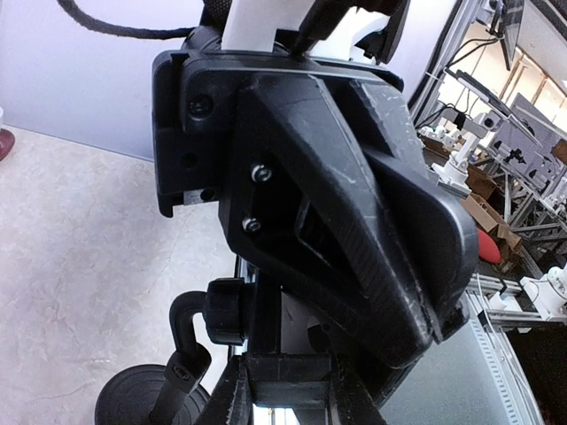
Input: Of pixel [190, 92] and pixel [81, 236], which is a longer way from the camera?
Output: My answer is pixel [81, 236].
Input: Work out how far pixel [235, 406] is from the camera's viewpoint.
Output: Roughly 6 centimetres.
Input: What's the camera-distance offset of pixel [73, 190] beyond pixel [113, 257]?
Output: About 6 centimetres further away.
